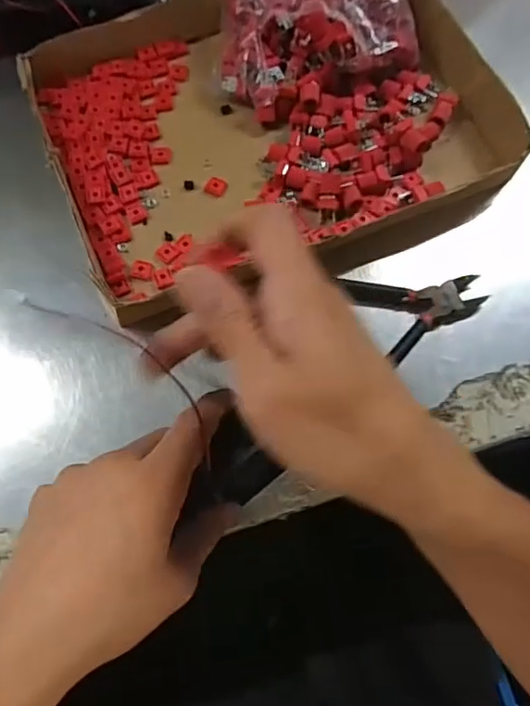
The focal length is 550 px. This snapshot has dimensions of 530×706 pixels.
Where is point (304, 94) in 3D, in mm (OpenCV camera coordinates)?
(26, -187, 418)

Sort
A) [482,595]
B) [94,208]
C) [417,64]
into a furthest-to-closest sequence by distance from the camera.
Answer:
[417,64], [94,208], [482,595]

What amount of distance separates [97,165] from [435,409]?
0.963 feet

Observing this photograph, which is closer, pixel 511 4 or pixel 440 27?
pixel 440 27

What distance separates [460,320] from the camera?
0.384 meters

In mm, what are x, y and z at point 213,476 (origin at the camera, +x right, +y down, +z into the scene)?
(-27, 64, 279)

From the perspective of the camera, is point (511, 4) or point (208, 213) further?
point (511, 4)

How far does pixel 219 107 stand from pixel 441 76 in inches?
6.80

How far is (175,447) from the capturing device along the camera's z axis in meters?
0.243

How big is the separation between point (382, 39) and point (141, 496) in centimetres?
37.6

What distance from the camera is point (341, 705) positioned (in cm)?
48.0

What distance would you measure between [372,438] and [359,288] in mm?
208

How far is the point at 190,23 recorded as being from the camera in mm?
453

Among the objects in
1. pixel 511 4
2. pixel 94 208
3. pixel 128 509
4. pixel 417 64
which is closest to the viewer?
pixel 128 509

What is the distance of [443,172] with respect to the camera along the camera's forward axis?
429 mm

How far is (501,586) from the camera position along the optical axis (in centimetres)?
24.3

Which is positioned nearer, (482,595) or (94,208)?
(482,595)

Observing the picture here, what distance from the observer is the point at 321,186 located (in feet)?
1.307

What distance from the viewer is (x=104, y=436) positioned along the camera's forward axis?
348 millimetres

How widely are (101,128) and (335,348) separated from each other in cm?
31.6

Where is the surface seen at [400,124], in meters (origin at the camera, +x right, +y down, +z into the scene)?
(0.092, -0.157, 0.405)

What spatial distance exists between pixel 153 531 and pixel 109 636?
0.145ft

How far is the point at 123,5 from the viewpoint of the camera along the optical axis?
45.2 cm
